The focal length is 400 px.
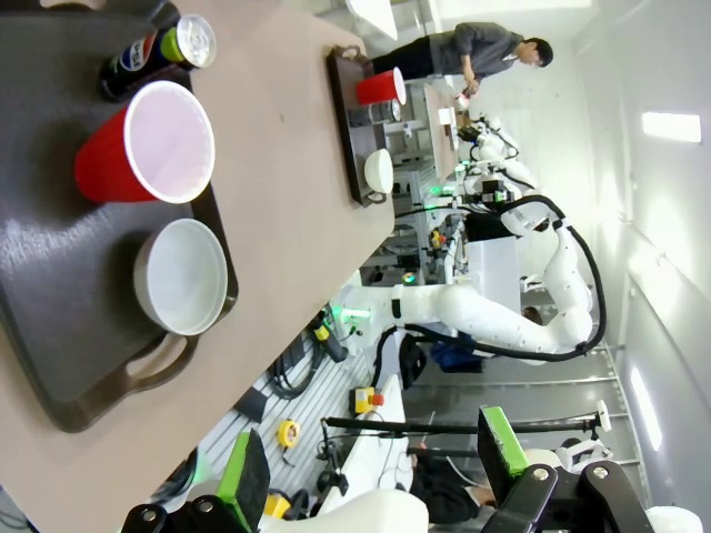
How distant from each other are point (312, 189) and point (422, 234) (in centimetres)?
202.9

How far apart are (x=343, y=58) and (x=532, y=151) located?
4.416 metres

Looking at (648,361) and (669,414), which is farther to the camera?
(648,361)

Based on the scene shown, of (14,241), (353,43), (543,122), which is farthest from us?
(543,122)

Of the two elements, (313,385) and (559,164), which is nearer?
(313,385)

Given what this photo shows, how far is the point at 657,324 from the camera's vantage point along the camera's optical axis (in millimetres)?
3052

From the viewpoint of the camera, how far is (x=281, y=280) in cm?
63.2

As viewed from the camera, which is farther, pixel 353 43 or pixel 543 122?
pixel 543 122

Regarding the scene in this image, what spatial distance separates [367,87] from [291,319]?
638 mm

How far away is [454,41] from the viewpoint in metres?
2.080

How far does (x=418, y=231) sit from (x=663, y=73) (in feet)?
8.492

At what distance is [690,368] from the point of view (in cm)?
240.5

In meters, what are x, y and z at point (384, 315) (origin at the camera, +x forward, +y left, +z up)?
(1.146, -0.085, -0.124)

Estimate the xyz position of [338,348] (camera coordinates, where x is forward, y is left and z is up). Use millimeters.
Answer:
(1069, 45, -203)

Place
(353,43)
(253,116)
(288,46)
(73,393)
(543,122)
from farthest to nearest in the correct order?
(543,122) > (353,43) > (288,46) > (253,116) > (73,393)

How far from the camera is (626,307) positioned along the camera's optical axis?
379.3cm

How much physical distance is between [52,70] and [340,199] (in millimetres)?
664

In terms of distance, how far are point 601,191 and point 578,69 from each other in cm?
153.8

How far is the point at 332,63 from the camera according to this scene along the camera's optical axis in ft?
2.704

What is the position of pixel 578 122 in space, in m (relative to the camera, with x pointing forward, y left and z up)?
(4.192, -2.743, 1.845)

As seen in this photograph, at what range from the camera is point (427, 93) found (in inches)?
89.14

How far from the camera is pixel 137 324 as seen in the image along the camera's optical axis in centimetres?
36.1

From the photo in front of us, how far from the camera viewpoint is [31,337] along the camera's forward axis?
247mm
